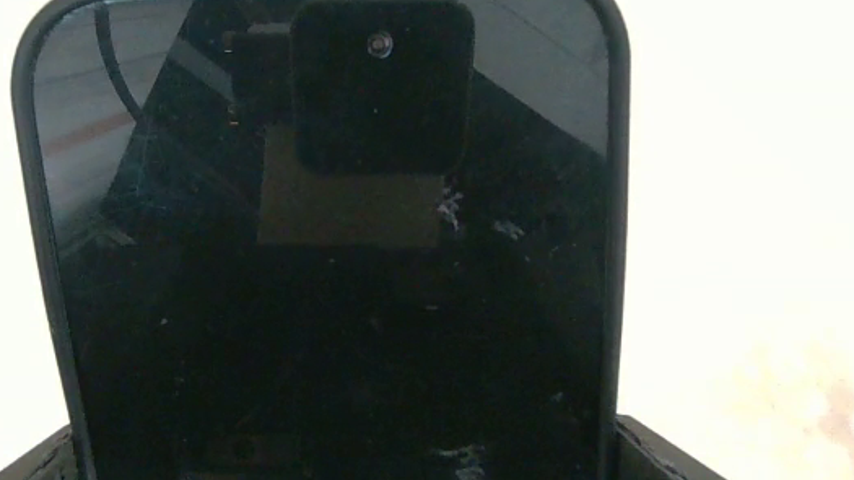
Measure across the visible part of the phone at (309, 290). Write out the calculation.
Actual span ~ 7.4 cm
Opposite edges: (46, 290), (620, 290)
Span in pixels = 620 - 46 = 574 px
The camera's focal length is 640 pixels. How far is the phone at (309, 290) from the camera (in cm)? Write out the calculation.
Distance from the camera = focal length * actual span / span in pixels = 640 * 7.4 / 574 = 8.3 cm
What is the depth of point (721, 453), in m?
0.275
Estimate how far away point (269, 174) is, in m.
0.078
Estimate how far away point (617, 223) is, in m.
0.079
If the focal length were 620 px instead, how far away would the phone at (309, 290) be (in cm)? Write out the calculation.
Distance from the camera = focal length * actual span / span in pixels = 620 * 7.4 / 574 = 8.0 cm
